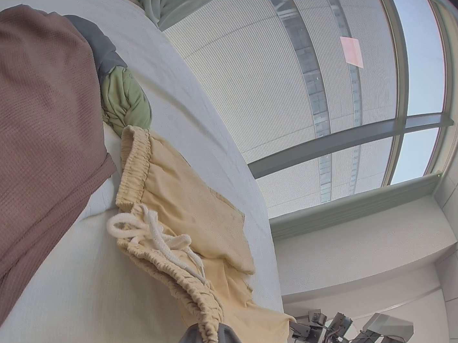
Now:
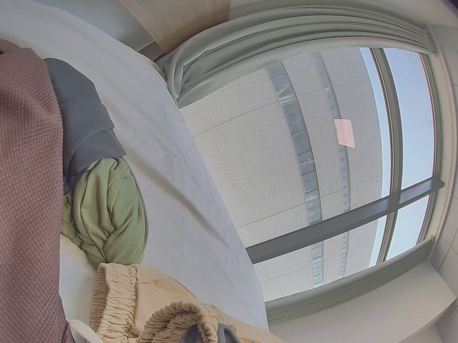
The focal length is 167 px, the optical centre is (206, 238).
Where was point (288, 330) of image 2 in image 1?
[293, 246]
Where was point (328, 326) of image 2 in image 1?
[330, 243]
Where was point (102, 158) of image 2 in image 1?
[116, 66]
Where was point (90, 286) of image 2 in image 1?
[117, 146]
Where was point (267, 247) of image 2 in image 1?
[268, 162]
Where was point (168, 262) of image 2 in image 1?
[169, 143]
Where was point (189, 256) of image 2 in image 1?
[187, 145]
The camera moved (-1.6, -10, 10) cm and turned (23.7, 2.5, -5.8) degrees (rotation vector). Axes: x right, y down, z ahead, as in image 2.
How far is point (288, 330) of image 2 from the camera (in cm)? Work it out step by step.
Match in image 1: (293, 246)
Lens distortion: too large to triangulate
Depth by eye ≈ 180.9 cm
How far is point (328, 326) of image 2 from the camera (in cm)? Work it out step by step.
Match in image 1: (330, 243)
Lens distortion: too large to triangulate
Depth by eye ≈ 159.4 cm
